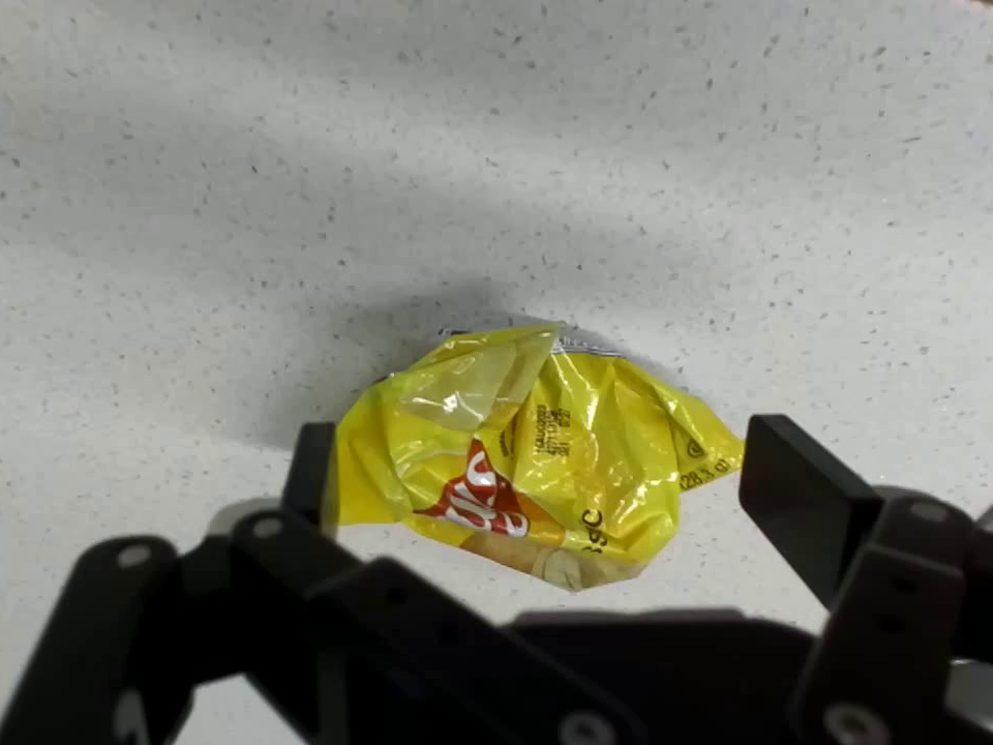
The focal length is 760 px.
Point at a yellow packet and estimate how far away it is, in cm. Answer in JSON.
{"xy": [547, 466], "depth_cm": 26.9}
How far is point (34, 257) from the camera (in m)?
0.271
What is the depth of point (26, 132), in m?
0.243
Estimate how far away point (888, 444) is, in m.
0.286
